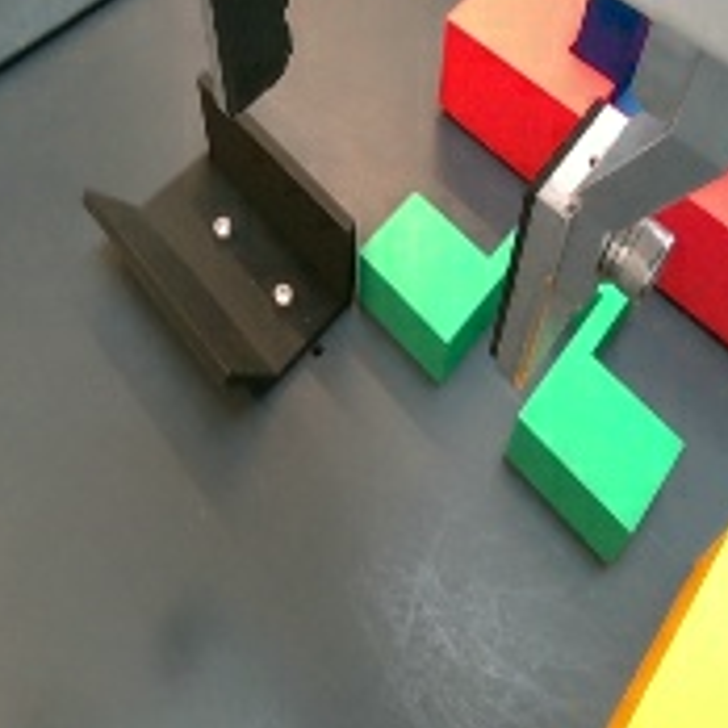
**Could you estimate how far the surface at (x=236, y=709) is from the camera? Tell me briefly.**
27.5 cm or so.

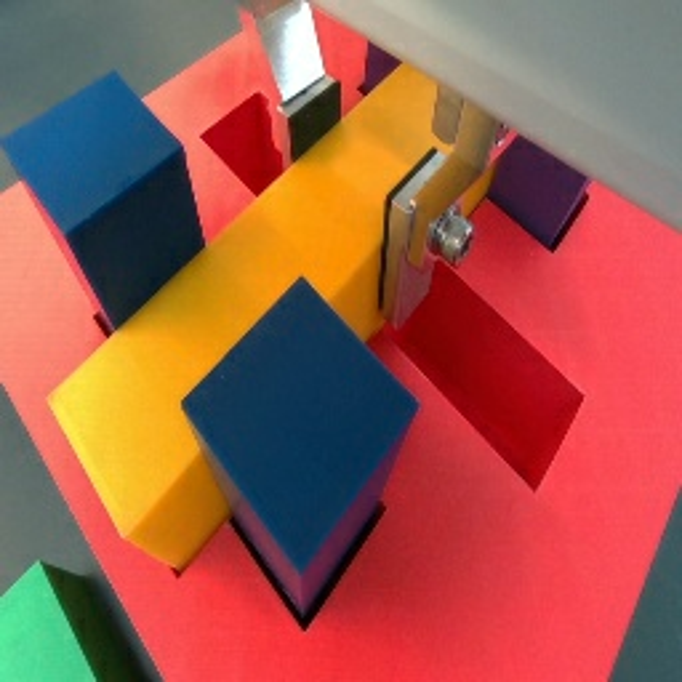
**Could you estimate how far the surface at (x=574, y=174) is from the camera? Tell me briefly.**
14.4 cm or so.

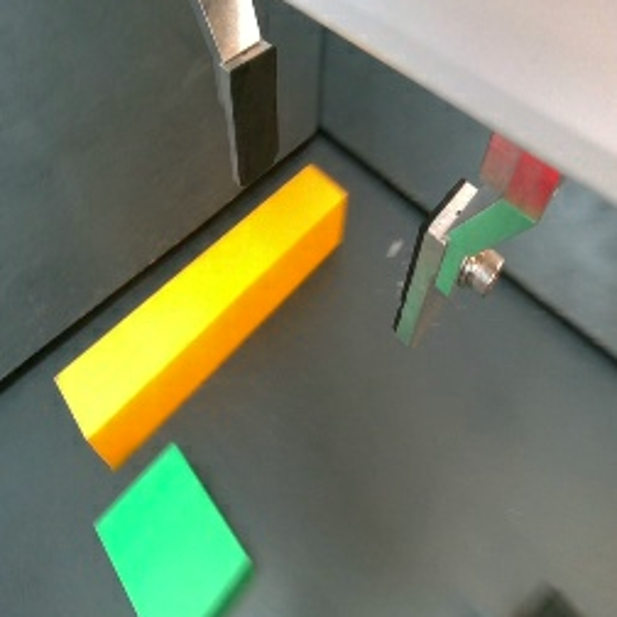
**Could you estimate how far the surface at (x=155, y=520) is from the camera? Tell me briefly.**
17.7 cm or so.

